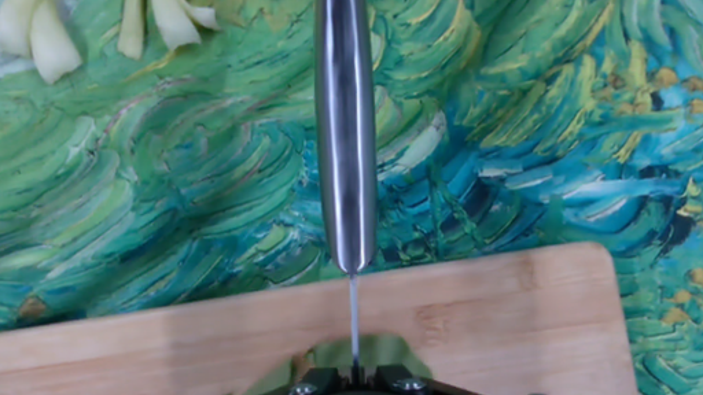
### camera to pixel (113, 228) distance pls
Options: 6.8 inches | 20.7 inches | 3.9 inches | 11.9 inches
11.9 inches

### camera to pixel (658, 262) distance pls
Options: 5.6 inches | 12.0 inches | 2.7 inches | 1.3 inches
12.0 inches

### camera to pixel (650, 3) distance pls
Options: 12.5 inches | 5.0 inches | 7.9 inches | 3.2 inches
12.5 inches

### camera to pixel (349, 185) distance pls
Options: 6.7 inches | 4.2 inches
6.7 inches

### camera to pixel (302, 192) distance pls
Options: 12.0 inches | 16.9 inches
12.0 inches

